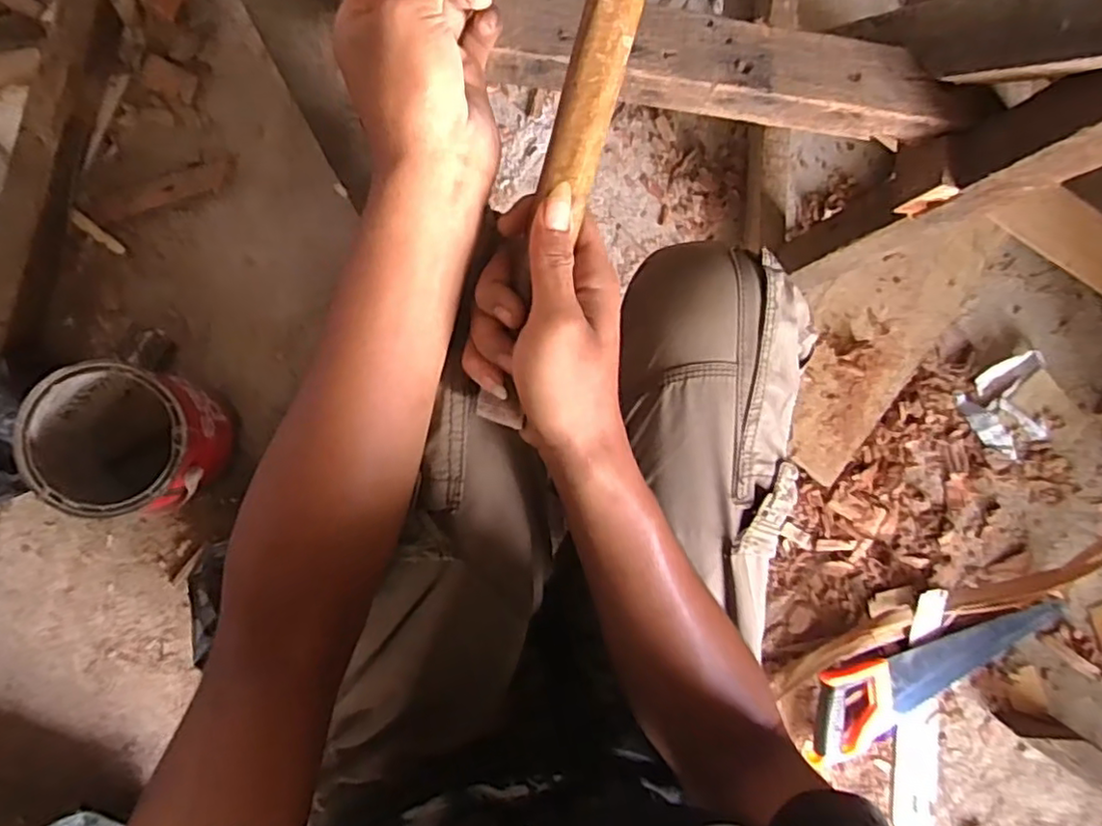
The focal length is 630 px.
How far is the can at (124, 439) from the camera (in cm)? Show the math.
Endpoints: (12, 438), (235, 438)
Real size ≈ 24.2 cm
Apparent size = 235 - 12 = 223 px
Distance from the camera = focal length × real size / apparent size = 630 × 24.2 / 223 = 68.4 cm
